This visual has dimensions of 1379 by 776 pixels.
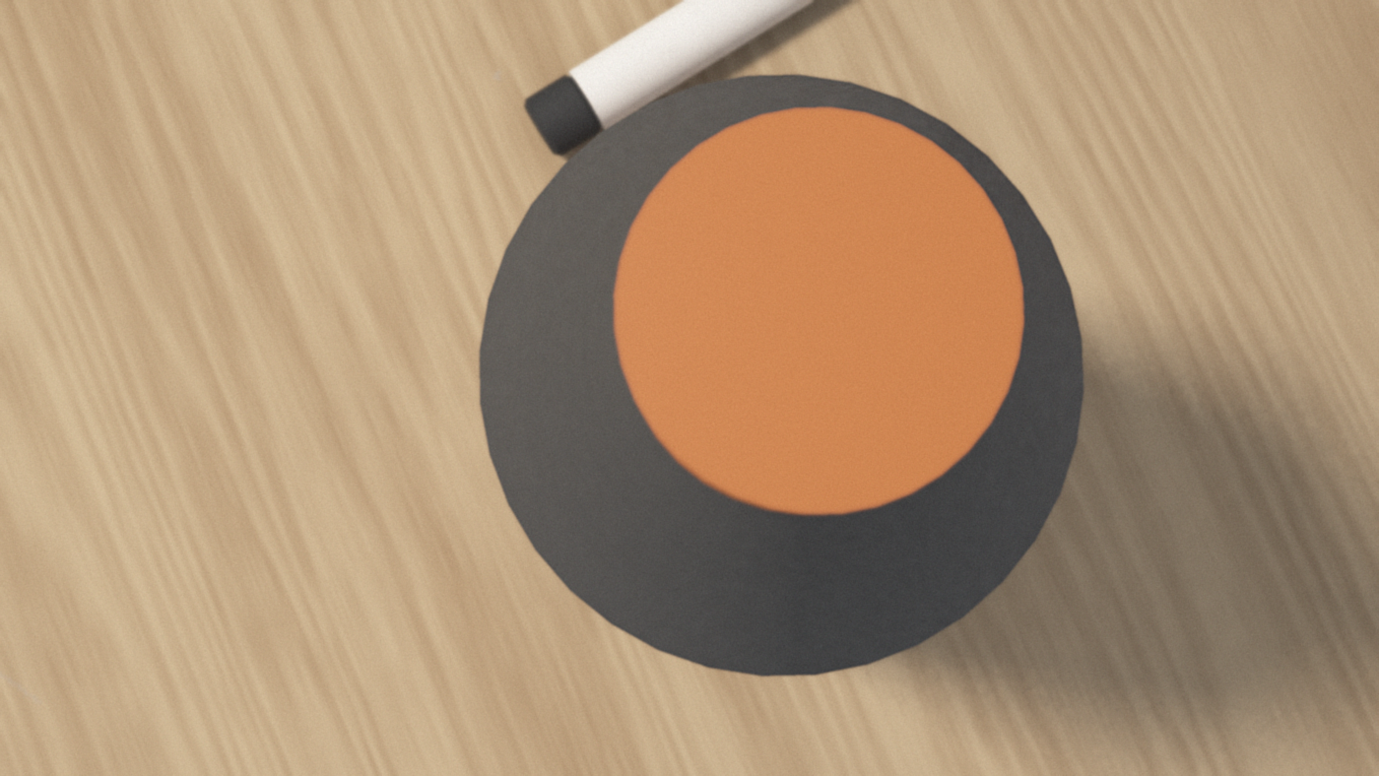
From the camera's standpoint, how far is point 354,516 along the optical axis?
28.5cm

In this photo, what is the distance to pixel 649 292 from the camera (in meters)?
0.118

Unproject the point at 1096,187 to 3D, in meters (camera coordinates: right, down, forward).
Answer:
(0.073, -0.036, 0.289)

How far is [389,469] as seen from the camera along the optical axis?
28.5 centimetres

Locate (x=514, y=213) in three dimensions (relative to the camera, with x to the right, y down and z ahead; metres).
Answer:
(-0.031, -0.031, 0.289)

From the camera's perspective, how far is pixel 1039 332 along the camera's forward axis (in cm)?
15.6

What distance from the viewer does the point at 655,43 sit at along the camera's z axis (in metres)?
0.279

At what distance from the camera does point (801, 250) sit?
118 mm

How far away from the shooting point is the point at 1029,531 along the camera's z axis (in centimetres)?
16.5

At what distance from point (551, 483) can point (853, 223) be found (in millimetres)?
52

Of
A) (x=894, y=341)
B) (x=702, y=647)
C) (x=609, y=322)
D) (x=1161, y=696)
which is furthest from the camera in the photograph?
(x=1161, y=696)

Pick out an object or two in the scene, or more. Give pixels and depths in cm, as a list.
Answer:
- bottle (781, 375): 11.7 cm

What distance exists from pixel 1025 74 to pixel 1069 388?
14.0 centimetres

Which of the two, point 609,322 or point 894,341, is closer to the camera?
point 894,341

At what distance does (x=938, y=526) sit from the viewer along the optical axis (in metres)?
0.148

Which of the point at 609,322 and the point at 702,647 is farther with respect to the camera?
the point at 702,647

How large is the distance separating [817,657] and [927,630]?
12 mm
